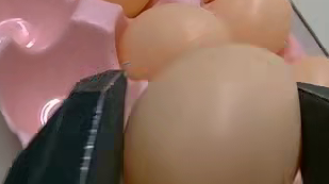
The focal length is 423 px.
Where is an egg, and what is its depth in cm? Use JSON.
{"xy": [213, 143], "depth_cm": 8.0}
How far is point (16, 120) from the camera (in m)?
0.143
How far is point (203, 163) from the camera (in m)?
0.080
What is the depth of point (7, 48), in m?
0.148
